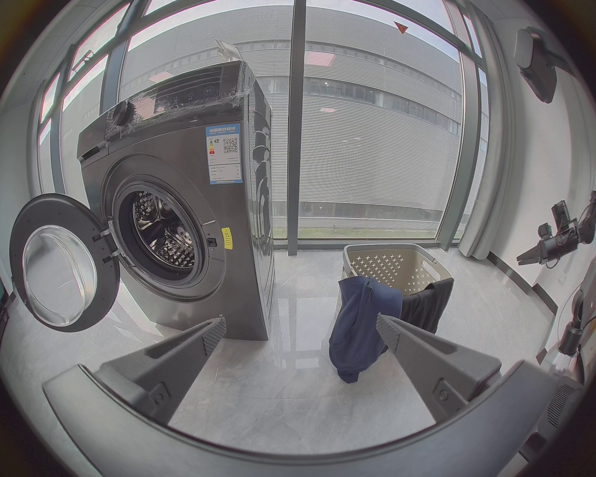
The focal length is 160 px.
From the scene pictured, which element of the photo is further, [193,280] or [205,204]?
[193,280]

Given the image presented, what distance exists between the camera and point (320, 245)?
3.990 ft

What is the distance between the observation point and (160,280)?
1.387ft

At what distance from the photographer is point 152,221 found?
60.7 centimetres

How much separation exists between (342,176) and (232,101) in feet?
3.221

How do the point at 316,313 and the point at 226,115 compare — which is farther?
the point at 316,313

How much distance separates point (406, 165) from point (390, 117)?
386 mm

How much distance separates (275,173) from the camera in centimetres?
99.4

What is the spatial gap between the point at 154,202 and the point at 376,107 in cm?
142.2

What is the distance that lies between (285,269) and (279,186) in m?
0.546

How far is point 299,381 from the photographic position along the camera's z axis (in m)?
0.452

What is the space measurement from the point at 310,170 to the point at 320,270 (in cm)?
67.0

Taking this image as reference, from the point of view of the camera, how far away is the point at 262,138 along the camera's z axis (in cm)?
39.8

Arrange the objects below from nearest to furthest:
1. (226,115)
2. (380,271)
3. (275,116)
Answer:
(226,115) < (380,271) < (275,116)

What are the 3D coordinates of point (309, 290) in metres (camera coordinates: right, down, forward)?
(0.066, 0.291, 0.862)

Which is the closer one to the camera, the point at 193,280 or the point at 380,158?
the point at 193,280

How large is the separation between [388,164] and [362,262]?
862 millimetres

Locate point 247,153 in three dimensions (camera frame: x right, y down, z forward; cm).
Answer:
(-9.6, -16.3, 28.1)

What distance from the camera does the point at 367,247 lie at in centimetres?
60.1

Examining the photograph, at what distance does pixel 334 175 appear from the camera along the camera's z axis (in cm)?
106.6

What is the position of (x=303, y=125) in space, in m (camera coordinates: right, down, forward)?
(0.039, -0.721, 0.900)

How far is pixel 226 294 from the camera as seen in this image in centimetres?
43.6

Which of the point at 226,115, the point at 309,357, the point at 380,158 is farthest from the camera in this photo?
the point at 380,158
